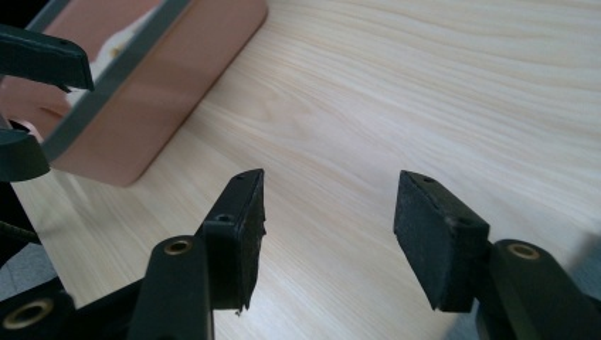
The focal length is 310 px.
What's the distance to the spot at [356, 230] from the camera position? 20 cm
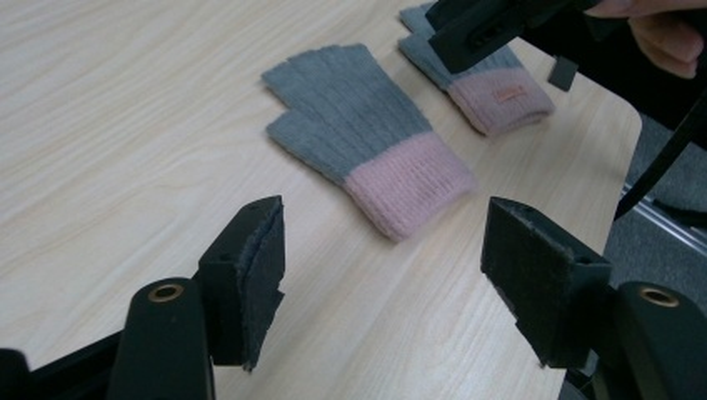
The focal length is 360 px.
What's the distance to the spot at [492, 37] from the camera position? 17 cm
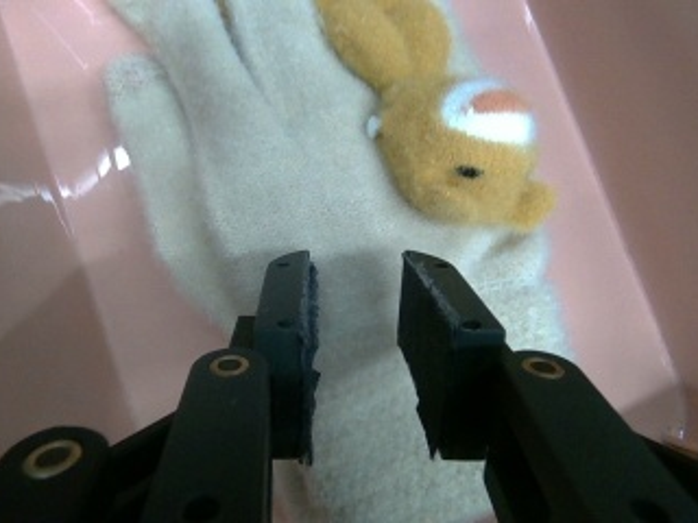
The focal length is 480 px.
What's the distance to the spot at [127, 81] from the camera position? 12 cm
